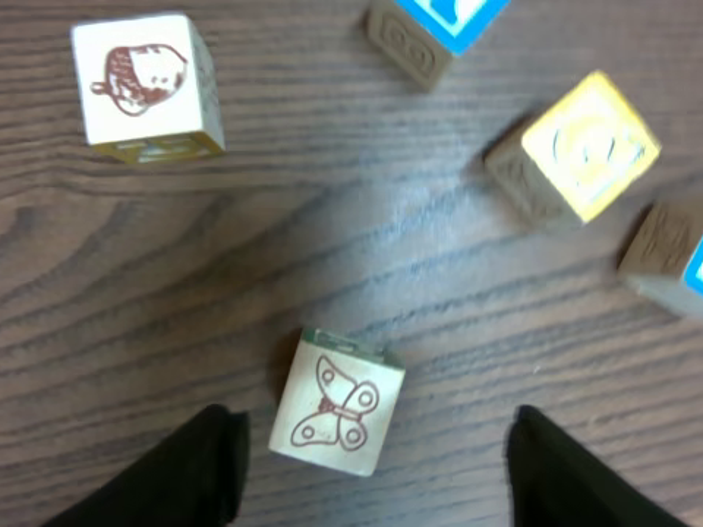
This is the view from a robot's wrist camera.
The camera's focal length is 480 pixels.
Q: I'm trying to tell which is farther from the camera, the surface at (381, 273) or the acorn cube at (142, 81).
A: The surface at (381, 273)
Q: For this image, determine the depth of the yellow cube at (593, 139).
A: About 5.0in
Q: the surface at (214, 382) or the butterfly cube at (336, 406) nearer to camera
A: The butterfly cube at (336, 406)
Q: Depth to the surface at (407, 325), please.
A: About 6.2in
